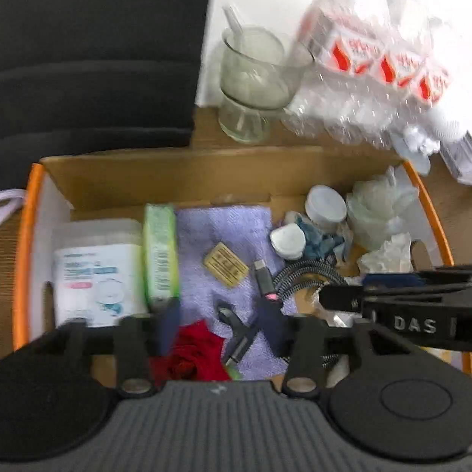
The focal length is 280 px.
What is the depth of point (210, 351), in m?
0.171
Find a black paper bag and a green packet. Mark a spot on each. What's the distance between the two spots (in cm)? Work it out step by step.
Black paper bag: at (51, 57), depth ≈ 12.8 cm
Green packet: at (161, 253), depth ≈ 17.3 cm
Offset across the image ≈ 14.2 cm
Depth offset = 17.3 - 12.8 = 4.5 cm
Straight-line distance = √(offset across the image² + depth offset²) = √(14.2² + 4.5²) = 14.9 cm
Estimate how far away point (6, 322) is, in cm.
17.5
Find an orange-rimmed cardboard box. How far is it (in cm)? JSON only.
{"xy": [20, 253], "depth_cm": 13.6}
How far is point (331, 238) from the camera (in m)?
0.233
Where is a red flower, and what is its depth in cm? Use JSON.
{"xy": [198, 354], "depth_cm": 16.8}
